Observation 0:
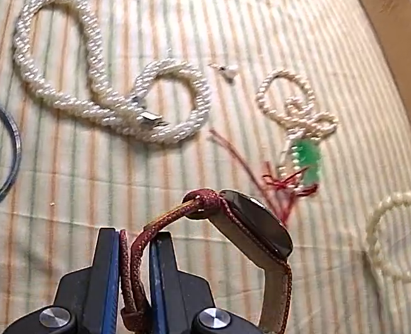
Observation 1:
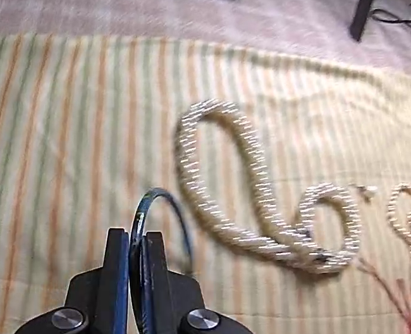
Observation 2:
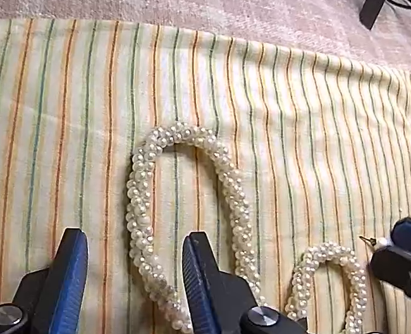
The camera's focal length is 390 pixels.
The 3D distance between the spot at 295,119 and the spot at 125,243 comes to 10.7 centimeters.
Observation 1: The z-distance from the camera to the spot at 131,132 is 20.9 centimeters.
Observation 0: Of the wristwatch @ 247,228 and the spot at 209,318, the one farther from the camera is the wristwatch @ 247,228.
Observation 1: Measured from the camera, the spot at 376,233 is 23.6 centimeters away.
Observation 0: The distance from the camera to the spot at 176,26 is 24.4 centimeters.
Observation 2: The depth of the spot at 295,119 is 19.4 centimeters.
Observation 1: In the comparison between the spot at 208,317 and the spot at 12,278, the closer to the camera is the spot at 208,317.
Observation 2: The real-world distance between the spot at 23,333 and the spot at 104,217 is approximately 6.7 centimeters.
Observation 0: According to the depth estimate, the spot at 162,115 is 21.1 centimeters from the camera.
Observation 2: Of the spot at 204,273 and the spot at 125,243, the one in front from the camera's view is the spot at 204,273.
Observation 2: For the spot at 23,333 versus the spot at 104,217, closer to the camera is the spot at 23,333.
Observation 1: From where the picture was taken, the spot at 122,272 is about 9.5 centimeters away.
